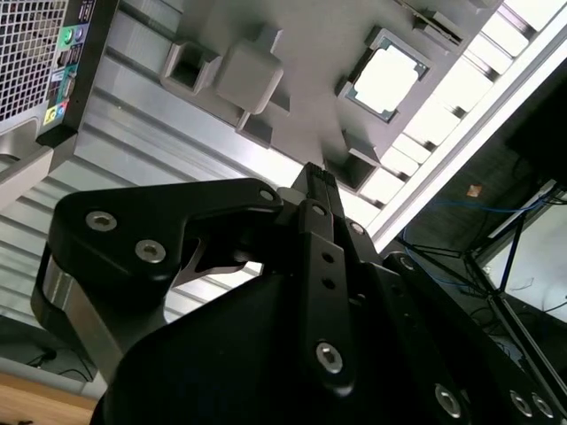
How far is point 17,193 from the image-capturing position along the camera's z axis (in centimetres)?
26.7

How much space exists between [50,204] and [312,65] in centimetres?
32.0

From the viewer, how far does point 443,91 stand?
318mm

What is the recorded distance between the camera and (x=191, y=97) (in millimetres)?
318

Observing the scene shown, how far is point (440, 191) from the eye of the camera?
1350 millimetres

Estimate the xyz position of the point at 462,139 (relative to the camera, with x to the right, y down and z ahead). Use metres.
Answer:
(0.177, -0.071, 0.343)

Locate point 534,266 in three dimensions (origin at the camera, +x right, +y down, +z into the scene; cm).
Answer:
(97.7, 21.8, 134.4)

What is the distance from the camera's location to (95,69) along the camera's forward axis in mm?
295

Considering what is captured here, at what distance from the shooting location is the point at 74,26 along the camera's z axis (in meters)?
0.260

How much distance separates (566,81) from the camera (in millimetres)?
1112

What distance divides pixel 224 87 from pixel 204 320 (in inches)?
5.45

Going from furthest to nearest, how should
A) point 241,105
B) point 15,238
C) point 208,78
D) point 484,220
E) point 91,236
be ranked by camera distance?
1. point 484,220
2. point 15,238
3. point 208,78
4. point 241,105
5. point 91,236

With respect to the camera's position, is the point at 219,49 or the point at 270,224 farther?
the point at 219,49

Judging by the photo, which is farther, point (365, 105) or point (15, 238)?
point (15, 238)

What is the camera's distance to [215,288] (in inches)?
17.81

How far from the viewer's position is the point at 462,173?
130.5 centimetres

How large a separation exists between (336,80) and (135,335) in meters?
0.288

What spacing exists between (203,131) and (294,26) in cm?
12.7

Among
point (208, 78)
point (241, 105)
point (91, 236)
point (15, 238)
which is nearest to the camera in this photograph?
point (91, 236)

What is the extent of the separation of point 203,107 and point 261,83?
164 mm

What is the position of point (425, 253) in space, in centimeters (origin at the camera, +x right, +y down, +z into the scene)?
(56.5, 16.9, 137.9)

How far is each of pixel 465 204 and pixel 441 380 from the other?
1.481 meters
